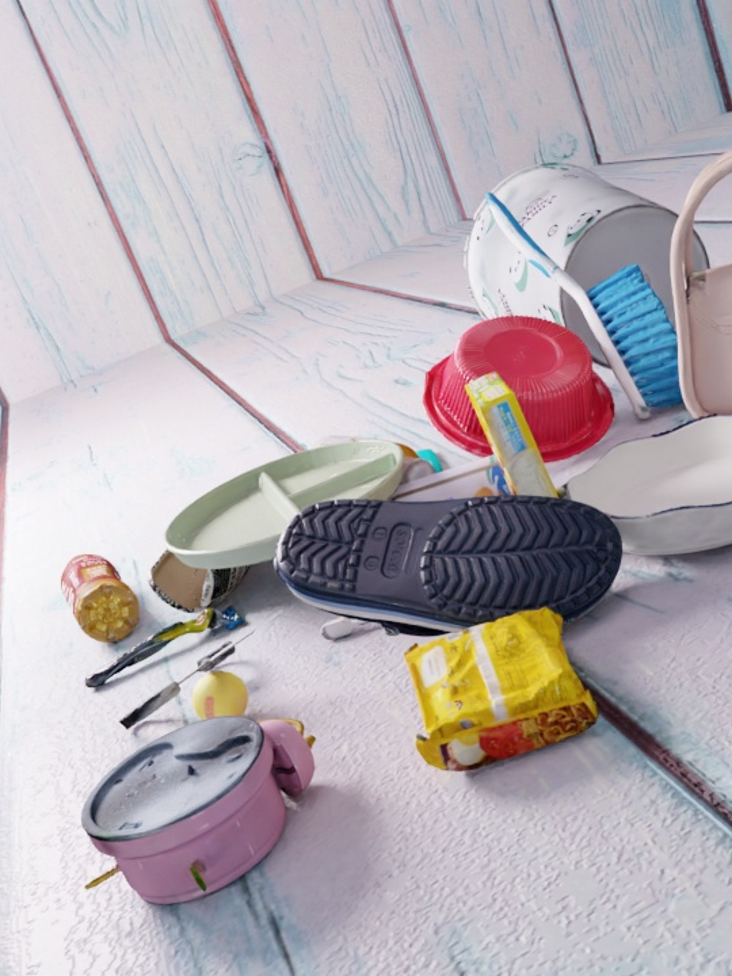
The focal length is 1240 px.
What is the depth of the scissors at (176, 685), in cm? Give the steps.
Edge pixels: (122, 726), (238, 641)
True span parallel to the image plane ≈ 10.8 cm
Span in the image = √((238 - 122)² + (726 - 641)²) = 144 px
Depth = focal length × true span / span in the image = 1240 × 10.8 / 144 = 93.0 cm
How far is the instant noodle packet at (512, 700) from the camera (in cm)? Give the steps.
Edge pixels: (415, 746), (590, 692)
True span parallel to the image plane ≈ 11.5 cm
Span in the image = √((590 - 415)² + (746 - 692)²) = 183 px
Depth = focal length × true span / span in the image = 1240 × 11.5 / 183 = 77.9 cm
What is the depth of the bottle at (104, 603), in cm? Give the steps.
Edge pixels: (72, 557), (126, 638)
True span parallel to the image plane ≈ 9.5 cm
Span in the image = √((126 - 72)² + (638 - 557)²) = 97 px
Depth = focal length × true span / span in the image = 1240 × 9.5 / 97 = 121.4 cm
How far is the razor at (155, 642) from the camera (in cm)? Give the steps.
Edge pixels: (84, 683), (242, 615)
True span parallel to the image plane ≈ 14.9 cm
Span in the image = √((242 - 84)² + (683 - 615)²) = 172 px
Depth = focal length × true span / span in the image = 1240 × 14.9 / 172 = 107.4 cm
